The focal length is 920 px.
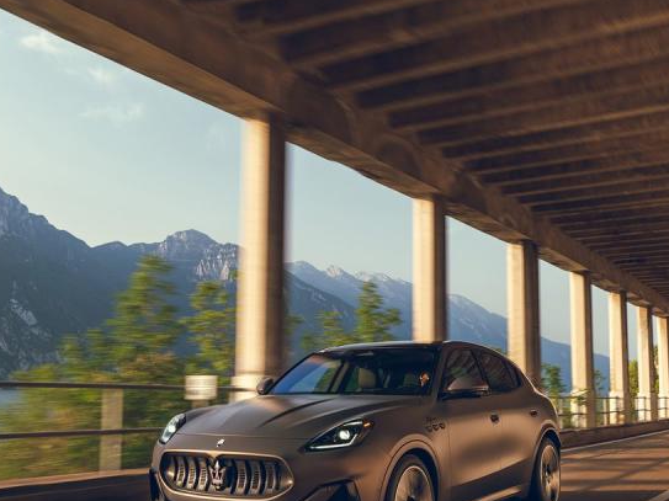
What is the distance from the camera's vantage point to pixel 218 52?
39.2 ft

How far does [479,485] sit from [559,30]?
7167 mm

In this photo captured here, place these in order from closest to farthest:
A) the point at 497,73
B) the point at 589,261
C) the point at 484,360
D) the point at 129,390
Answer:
the point at 484,360
the point at 129,390
the point at 497,73
the point at 589,261

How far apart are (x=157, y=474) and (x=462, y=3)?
7.71 meters

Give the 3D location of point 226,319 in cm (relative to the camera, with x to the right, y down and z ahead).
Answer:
(-179, 114, 1515)

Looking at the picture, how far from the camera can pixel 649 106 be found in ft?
52.0

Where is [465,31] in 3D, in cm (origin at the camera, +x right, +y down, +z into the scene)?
(180, -303, 1284)

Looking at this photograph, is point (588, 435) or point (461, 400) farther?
point (588, 435)

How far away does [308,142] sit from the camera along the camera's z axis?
15.0 meters

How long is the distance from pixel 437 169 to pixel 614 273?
18.3m

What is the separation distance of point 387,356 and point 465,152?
11.7 metres

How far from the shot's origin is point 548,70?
14.1 meters

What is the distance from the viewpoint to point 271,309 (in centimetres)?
1320

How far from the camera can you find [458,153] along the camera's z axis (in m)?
18.9

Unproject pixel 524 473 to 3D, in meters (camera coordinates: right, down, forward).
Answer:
(1.70, 2.00, 8.36)

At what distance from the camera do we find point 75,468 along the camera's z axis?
34.3 ft

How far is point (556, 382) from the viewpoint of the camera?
28152 millimetres

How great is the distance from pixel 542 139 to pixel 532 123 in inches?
52.5

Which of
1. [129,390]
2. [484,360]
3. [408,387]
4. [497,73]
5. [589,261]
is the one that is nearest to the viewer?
[408,387]

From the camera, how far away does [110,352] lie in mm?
12906

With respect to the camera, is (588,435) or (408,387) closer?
(408,387)

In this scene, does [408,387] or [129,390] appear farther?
[129,390]

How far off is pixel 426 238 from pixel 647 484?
8.22 metres
